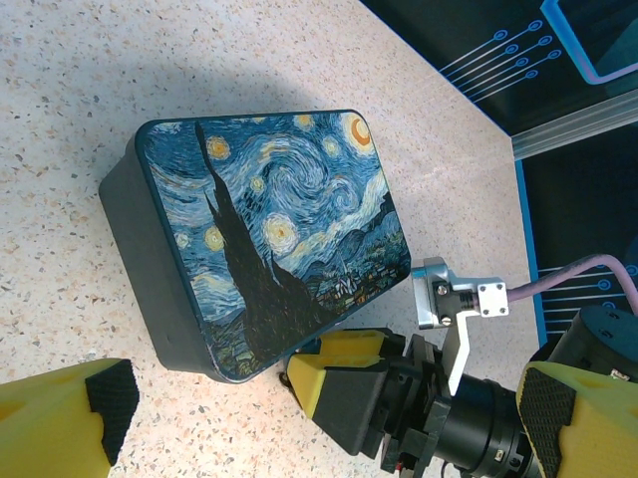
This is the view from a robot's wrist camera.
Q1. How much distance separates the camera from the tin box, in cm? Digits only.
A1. 20.7

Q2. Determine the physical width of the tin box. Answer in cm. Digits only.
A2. 12.7

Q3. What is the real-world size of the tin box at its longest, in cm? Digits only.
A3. 18.2

